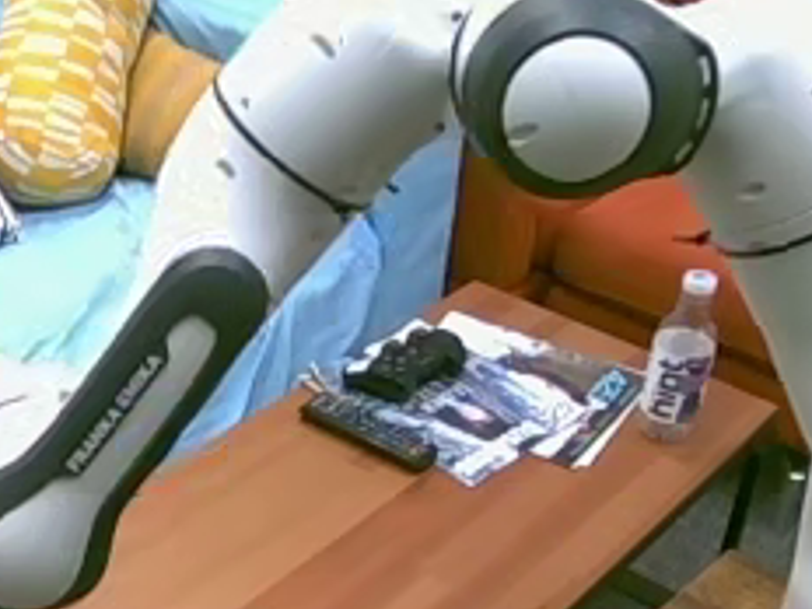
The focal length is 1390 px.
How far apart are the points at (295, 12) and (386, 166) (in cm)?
9.4
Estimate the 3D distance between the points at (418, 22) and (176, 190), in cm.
15.5
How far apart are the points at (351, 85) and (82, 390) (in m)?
0.217
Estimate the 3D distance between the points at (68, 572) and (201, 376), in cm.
13.8
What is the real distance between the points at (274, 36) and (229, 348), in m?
0.166
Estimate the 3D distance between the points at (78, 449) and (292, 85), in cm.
22.6
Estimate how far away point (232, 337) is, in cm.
74.9
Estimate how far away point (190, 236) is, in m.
0.744
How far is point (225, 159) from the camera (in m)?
0.745
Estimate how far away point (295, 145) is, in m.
0.729
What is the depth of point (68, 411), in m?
0.765
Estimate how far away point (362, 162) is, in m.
0.738
